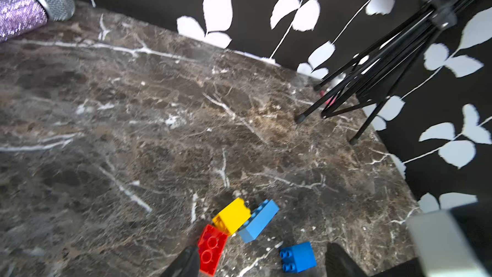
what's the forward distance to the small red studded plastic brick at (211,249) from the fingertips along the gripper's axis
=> 9.2 centimeters.
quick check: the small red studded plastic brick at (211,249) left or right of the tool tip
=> Left.
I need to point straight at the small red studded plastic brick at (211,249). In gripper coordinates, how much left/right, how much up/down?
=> Left by 6.1 centimeters / down by 12.7 centimeters.
